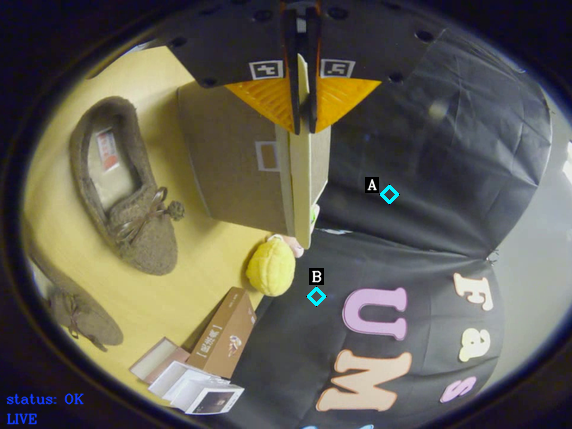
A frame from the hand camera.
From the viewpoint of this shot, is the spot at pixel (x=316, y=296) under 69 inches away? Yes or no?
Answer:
yes
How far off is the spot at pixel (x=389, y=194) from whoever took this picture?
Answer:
32.0 inches
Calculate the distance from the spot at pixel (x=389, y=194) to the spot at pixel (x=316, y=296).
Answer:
25.1 inches
